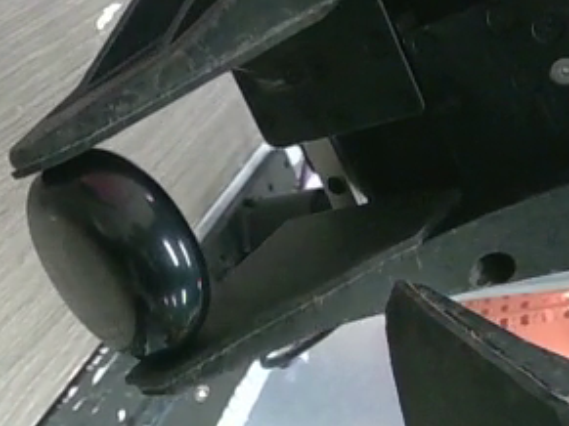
Question: Give an estimate of the distance between the surface at (55, 126) and the surface at (59, 43). Measure in cm.
Answer: Approx. 31.1 centimeters.

Question: Does the surface at (481, 325) fall at a range of less than 20 centimeters from the camera? Yes or no?
Answer: Yes.

Question: For this image, is the surface at (223, 229) less than 32 centimeters away from the camera? Yes or no?
Answer: No.

Question: How far back from the surface at (423, 298) is the surface at (57, 83) along the optical axis? Measure in cm.
Answer: Approx. 29.1 centimeters.

